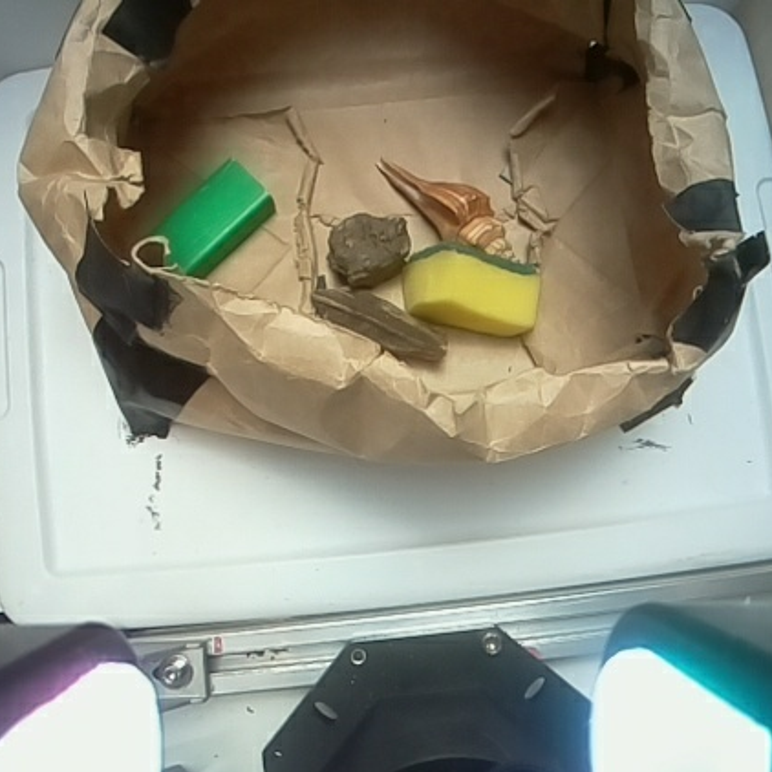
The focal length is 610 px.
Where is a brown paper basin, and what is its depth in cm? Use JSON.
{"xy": [348, 394], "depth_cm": 18.5}
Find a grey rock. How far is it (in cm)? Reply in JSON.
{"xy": [366, 247], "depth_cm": 27.5}
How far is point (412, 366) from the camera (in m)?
0.289
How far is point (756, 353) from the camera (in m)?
0.290
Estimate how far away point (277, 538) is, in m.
0.289
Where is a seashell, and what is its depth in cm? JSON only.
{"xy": [443, 198], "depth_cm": 27.4}
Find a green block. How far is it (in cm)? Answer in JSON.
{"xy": [216, 216], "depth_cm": 28.4}
